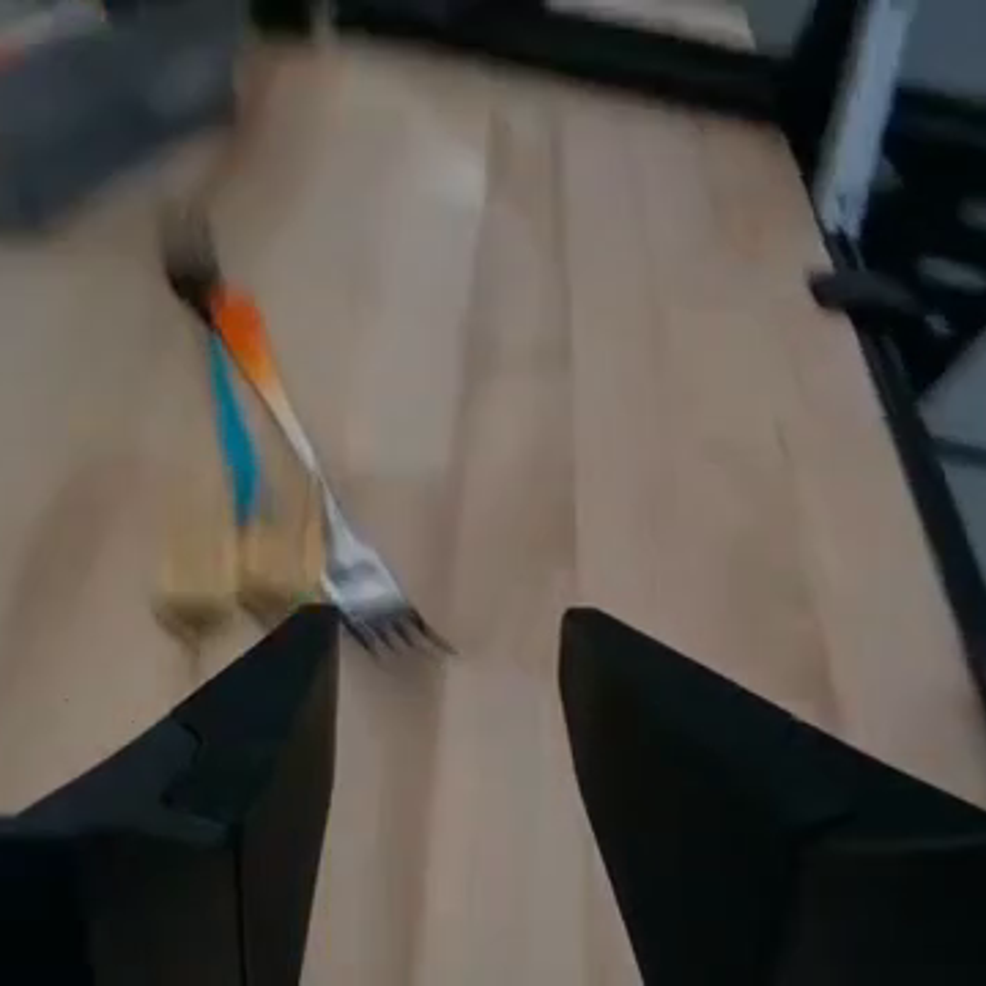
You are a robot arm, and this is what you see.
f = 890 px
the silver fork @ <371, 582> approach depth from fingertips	18.1 cm.
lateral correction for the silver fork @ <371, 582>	1.4 cm to the left.
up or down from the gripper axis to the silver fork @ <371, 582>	Down.
